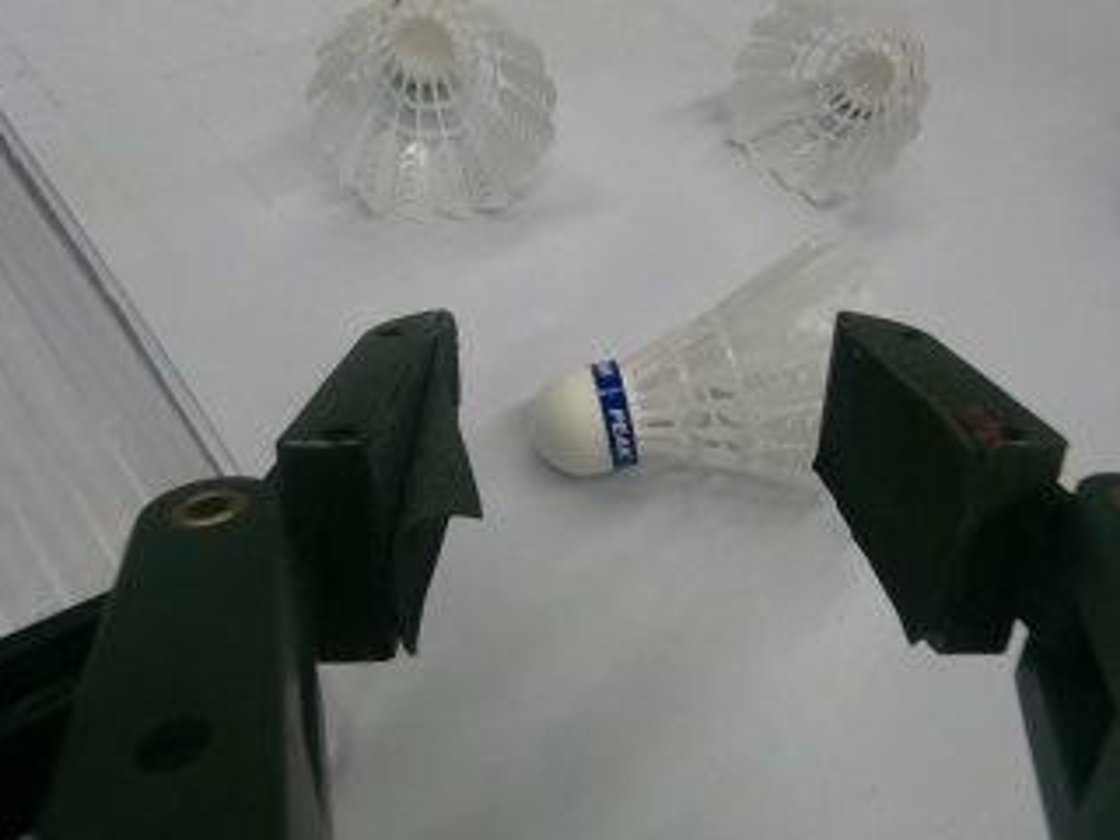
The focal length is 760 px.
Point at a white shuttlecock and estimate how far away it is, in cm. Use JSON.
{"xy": [432, 89], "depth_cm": 21.5}
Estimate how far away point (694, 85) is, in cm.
28.0
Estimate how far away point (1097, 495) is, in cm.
7.6
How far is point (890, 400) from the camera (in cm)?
9.3
